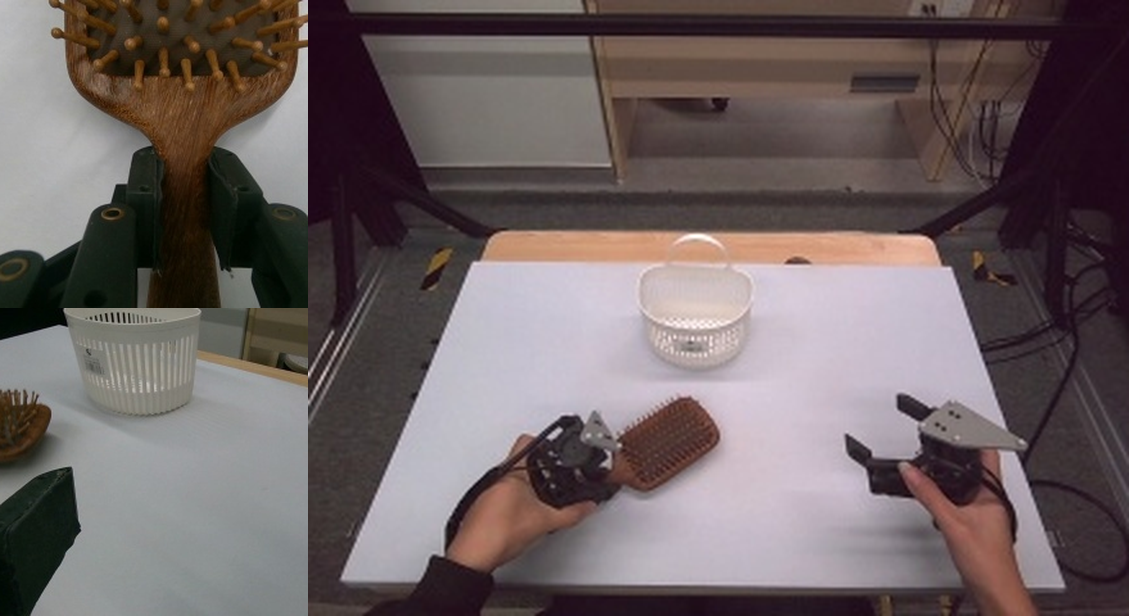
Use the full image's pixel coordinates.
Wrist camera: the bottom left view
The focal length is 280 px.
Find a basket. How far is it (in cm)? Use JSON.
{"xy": [134, 359], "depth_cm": 27.6}
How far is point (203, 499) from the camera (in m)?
0.221
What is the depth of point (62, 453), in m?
0.270
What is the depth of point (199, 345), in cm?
155.5
